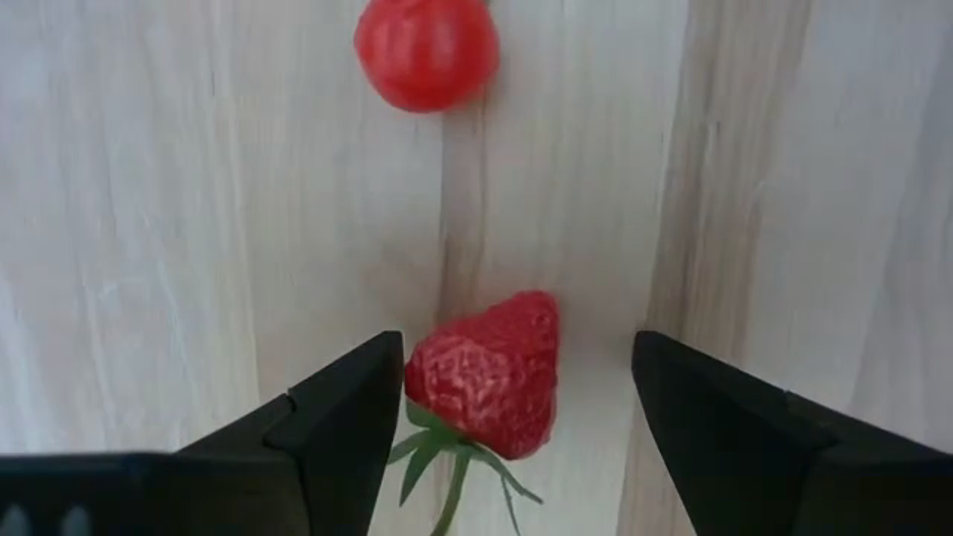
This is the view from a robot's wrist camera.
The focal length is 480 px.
How far is it from the fingertips to the strawberry seen at (481,367)?
=> It's 2.8 centimetres.
